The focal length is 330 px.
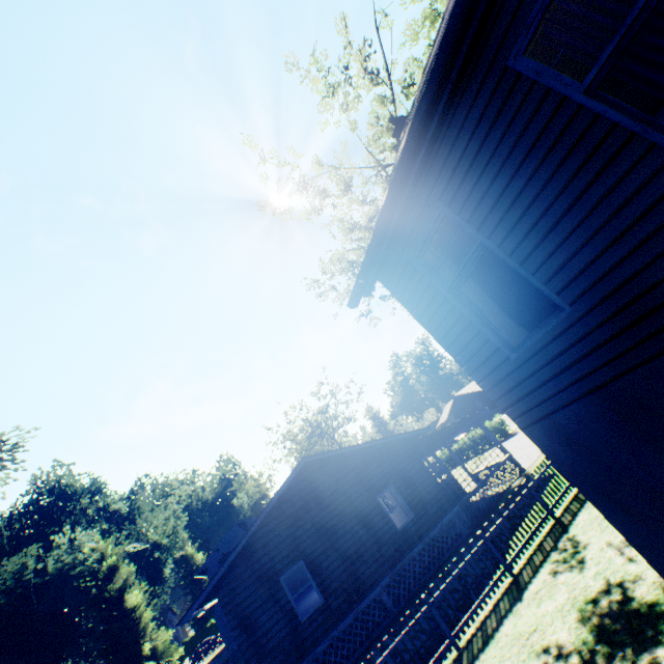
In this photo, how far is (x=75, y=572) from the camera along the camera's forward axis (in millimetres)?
32844

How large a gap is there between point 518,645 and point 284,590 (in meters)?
8.51

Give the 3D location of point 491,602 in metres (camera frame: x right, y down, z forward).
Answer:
(4.30, 7.30, 8.97)

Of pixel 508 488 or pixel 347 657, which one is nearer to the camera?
pixel 347 657

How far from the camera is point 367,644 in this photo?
12.1m

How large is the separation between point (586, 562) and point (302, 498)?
10.0m

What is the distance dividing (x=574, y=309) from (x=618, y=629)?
20.1 ft

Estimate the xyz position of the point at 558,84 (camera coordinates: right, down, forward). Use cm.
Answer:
(201, -220, 295)

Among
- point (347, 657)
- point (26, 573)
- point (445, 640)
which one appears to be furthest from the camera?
point (26, 573)

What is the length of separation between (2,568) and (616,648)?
48.4 m

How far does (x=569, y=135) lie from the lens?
9.96 feet

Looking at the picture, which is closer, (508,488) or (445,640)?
(445,640)

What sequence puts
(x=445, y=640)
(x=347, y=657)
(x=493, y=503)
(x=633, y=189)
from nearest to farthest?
(x=633, y=189) < (x=445, y=640) < (x=347, y=657) < (x=493, y=503)

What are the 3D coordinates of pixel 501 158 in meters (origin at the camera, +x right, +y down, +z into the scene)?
(1.82, -1.87, 3.56)

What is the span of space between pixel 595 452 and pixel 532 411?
76 centimetres

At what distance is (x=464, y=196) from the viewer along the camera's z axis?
4062mm

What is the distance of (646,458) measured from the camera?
3.54 m

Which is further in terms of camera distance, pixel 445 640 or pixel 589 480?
pixel 445 640

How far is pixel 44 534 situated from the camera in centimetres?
3925

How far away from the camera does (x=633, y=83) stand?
2.85 meters

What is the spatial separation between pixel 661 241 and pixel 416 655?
1001 cm

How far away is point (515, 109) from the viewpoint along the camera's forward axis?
3297mm

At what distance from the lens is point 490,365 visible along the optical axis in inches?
185
